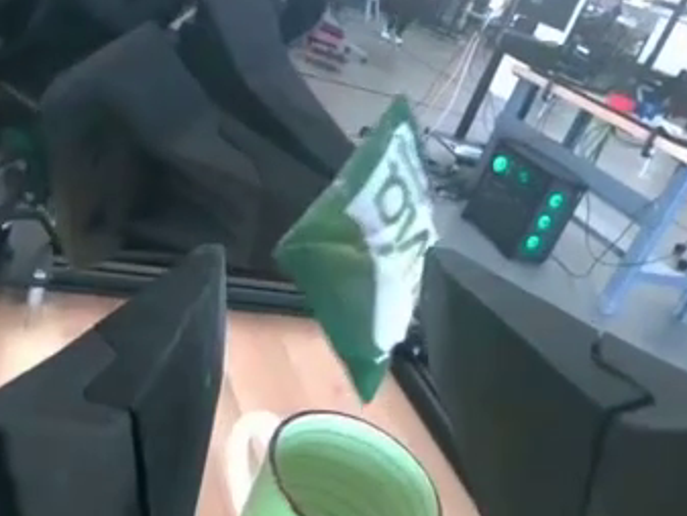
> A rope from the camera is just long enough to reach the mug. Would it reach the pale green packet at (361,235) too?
Yes.
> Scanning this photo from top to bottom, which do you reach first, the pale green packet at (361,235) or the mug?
The pale green packet.
